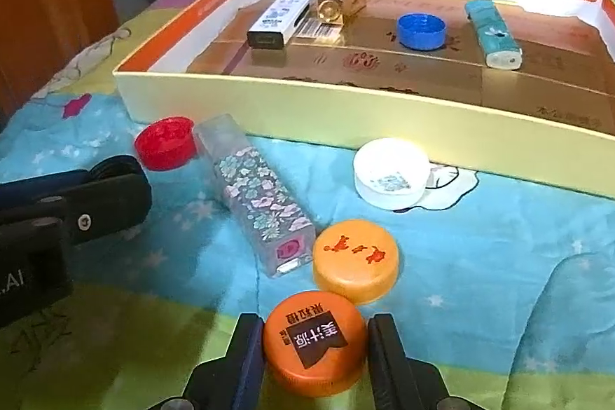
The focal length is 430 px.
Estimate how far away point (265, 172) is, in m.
0.16
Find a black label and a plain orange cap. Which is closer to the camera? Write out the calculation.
Black label: at (315, 350), depth ~ 11.2 cm
Plain orange cap: at (357, 261), depth ~ 14.2 cm
Depths: 11.2 < 14.2
Closer: black label
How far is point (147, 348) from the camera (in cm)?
13.6
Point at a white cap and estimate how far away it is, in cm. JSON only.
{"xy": [392, 173], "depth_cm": 17.1}
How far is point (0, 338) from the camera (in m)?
0.14
